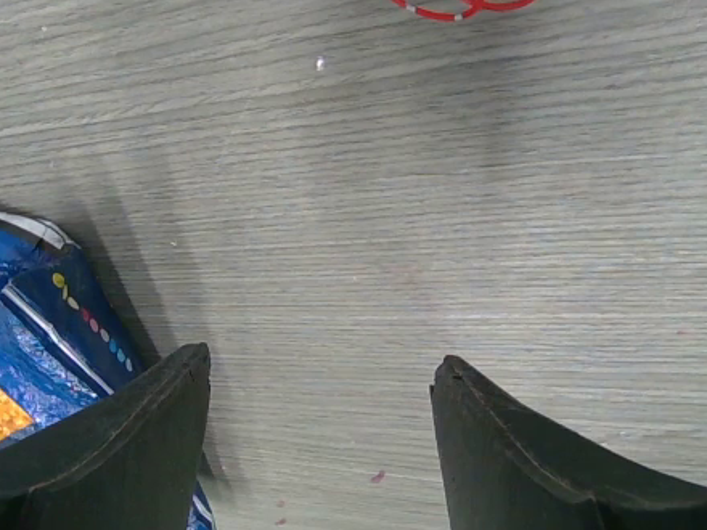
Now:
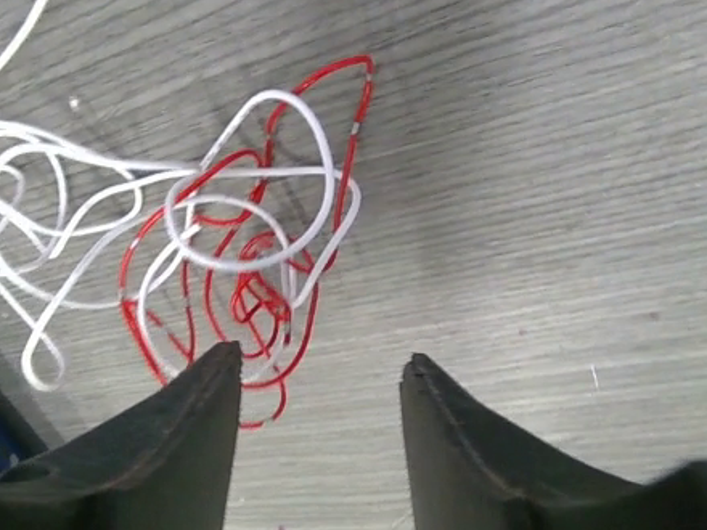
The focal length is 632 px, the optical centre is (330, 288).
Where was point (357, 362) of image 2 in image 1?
[513, 336]
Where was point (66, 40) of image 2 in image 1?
[333, 5]
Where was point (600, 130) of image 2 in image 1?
out of view
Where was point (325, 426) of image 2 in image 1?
hidden
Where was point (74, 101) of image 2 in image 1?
[320, 62]
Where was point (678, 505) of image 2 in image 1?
on the gripper
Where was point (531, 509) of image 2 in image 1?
on the gripper
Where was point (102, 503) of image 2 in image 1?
on the gripper
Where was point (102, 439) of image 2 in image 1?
on the gripper
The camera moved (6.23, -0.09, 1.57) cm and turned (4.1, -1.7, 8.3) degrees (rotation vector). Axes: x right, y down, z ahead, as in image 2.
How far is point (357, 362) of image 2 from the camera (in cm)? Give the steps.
Same point in image 1: (513, 336)
Lens distortion: small
With the camera's turn undone = (513, 336) rotated by (-4.1, 1.7, -8.3) degrees = (543, 353)
Shift in x = 543 - 357 = 186 px
Pixels from centre = 543 - 330 = 213 px
Depth = (focal length * move right - pixels from centre * move ahead) / shift = (632 * 6.23 - 213 * 1.57) / 186 = (3937.36 - 334.41) / 186 = 3602.95 / 186 = 19.4 cm
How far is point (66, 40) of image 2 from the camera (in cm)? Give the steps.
Same point in image 1: (333, 5)
Lens distortion: small
With the camera's turn undone = (333, 5) rotated by (-4.1, 1.7, -8.3) degrees = (315, 59)
Shift in x = 315 - 66 = 249 px
Pixels from centre = 315 - 330 = -15 px
Depth = (focal length * move right - pixels from centre * move ahead) / shift = (632 * 6.23 - (-15) * 1.57) / 249 = (3937.36 - (-23.55)) / 249 = 3960.91 / 249 = 15.9 cm
